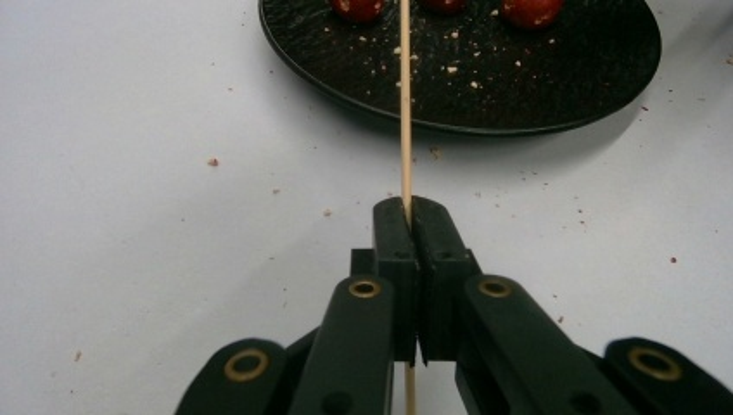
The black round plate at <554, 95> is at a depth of 16.9cm.
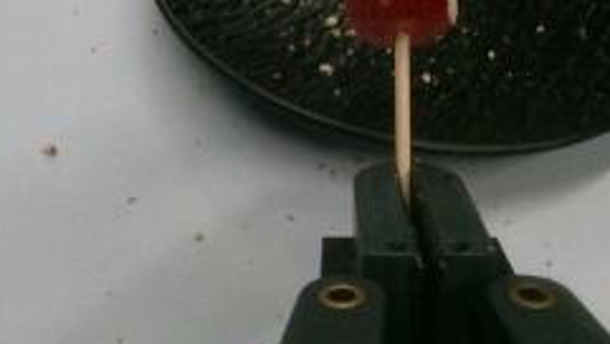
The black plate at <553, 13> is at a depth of 22.2cm.
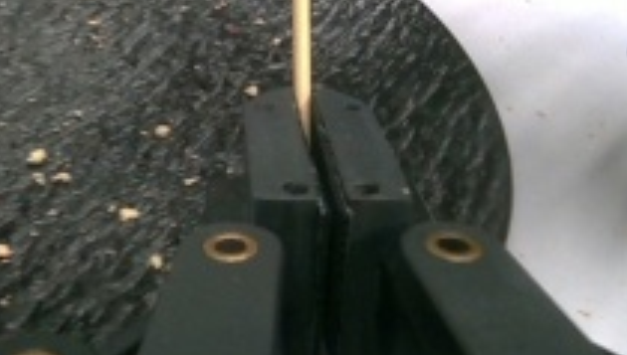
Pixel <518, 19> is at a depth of 30.2cm.
